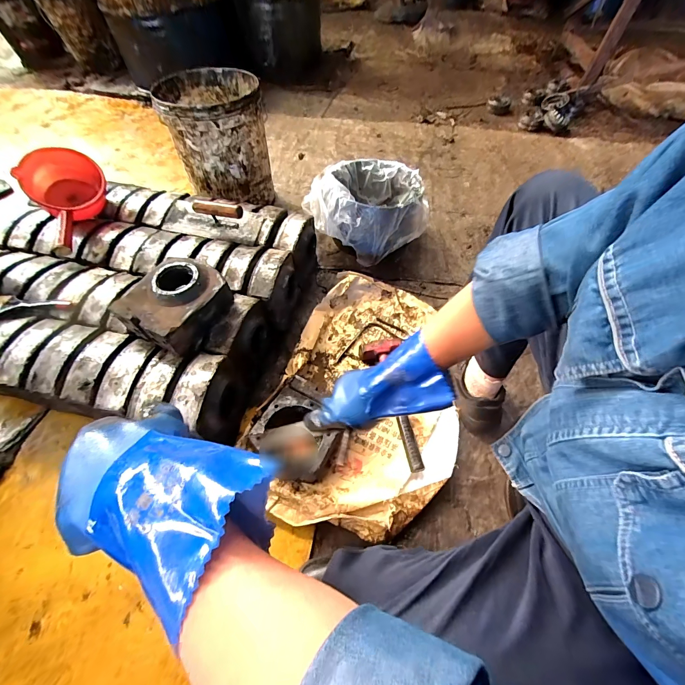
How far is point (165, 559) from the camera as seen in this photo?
0.185m

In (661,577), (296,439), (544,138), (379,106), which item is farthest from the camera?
(379,106)

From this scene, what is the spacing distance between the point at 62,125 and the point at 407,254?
1.726 m

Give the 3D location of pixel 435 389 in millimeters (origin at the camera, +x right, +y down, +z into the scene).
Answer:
(118, 59, 408)

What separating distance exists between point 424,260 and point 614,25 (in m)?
1.251

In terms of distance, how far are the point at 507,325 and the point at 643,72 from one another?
1.864m

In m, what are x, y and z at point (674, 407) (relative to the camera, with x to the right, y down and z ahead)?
(0.200, 0.039, 0.193)

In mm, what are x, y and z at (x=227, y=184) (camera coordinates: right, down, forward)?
(-362, -498, 1016)

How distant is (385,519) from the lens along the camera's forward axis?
2.020 feet

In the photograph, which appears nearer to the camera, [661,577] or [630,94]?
[661,577]

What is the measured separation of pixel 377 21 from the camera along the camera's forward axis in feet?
5.967

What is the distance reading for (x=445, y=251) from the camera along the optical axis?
3.469ft

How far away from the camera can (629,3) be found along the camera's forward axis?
3.906 ft

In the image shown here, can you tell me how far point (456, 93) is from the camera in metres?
1.505

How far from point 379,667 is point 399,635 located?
2.5 centimetres

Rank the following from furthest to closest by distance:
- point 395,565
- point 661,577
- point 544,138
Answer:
point 544,138 → point 395,565 → point 661,577

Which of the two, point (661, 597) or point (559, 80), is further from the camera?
point (559, 80)

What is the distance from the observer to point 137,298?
635mm

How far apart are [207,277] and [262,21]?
166.5 cm

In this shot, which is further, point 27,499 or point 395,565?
point 27,499

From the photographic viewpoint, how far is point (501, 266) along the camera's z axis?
332mm

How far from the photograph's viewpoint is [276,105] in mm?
1522

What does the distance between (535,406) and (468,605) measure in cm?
21.2
